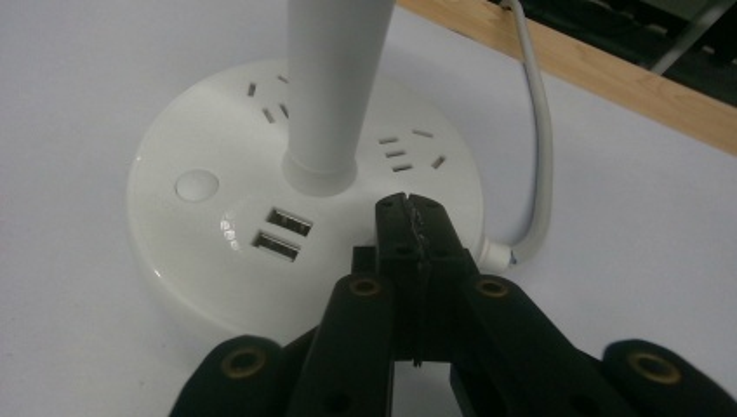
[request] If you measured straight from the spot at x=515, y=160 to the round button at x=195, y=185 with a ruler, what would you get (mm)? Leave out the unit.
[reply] 146
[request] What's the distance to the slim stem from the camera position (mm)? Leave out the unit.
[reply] 78
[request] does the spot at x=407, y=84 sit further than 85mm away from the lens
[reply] Yes.
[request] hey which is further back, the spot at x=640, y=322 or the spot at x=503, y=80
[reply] spot at x=503, y=80
